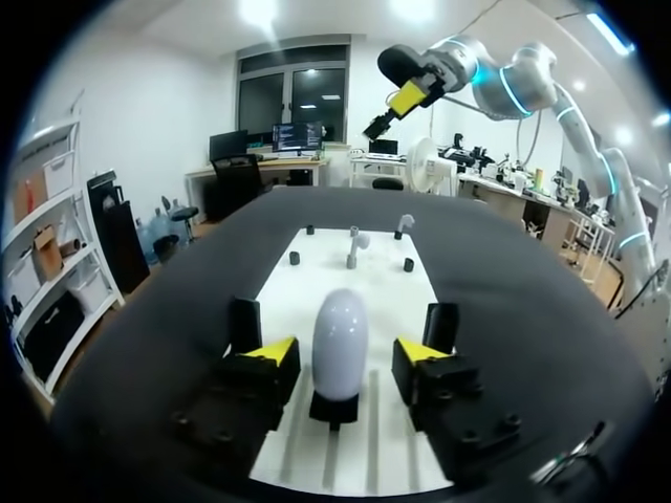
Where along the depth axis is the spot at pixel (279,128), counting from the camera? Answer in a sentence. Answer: It's 2.17 metres away.
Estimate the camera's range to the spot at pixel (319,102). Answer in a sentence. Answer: The spot at pixel (319,102) sits about 2.40 metres away.
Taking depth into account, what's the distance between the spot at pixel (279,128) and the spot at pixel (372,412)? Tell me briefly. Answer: 2.71 metres
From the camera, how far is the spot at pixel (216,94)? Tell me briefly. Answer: Close to 2.04 metres.
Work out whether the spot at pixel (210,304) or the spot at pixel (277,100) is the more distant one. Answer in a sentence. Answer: My answer is the spot at pixel (277,100).
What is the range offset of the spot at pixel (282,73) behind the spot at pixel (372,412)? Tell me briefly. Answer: 2.11 metres farther.
